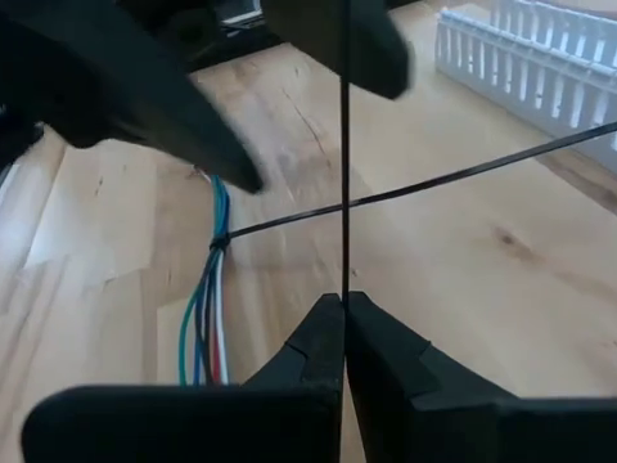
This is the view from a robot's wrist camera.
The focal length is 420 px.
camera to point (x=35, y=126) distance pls 0.132 metres.
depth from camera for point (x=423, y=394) 0.059 metres.
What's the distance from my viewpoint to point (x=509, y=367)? 0.151 metres.
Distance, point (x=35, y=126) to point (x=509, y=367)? 0.182 metres.
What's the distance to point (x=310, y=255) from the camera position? 0.216 metres.
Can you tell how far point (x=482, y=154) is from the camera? 0.249 metres.
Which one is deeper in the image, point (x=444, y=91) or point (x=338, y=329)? Point (x=444, y=91).
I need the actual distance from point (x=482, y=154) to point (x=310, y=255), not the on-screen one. 0.122 metres.
